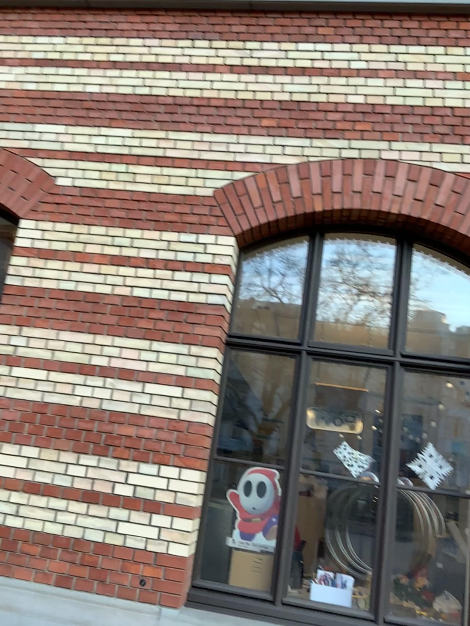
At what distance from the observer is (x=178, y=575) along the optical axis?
354cm

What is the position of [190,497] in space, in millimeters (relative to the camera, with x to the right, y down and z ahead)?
(-271, 1110, 3576)

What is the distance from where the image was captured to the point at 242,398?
13.1 feet

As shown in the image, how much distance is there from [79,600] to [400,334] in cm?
257

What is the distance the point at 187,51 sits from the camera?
14.6 feet

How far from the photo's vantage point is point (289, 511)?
12.4 feet

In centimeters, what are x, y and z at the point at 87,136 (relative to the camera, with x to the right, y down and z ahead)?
(-109, -130, 432)

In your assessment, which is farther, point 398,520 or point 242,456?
point 242,456

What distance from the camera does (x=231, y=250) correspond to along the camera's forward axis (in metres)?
4.00

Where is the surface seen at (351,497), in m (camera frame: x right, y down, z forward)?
(0.73, 1.16, 3.76)

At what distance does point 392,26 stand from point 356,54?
33 cm

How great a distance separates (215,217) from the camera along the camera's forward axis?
4.05m

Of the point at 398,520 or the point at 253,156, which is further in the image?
the point at 253,156

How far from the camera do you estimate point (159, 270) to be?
3988mm

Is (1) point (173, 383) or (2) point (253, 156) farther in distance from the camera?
(2) point (253, 156)

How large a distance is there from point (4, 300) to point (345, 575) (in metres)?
2.88

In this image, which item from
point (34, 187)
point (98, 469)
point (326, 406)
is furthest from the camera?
point (34, 187)

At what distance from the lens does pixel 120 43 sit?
4.55 metres

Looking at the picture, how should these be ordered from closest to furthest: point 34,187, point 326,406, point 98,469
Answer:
1. point 98,469
2. point 326,406
3. point 34,187

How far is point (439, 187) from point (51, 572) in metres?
3.43

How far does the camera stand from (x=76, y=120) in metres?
4.37

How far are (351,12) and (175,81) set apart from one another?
1391 mm

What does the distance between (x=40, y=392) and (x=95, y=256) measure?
3.22ft
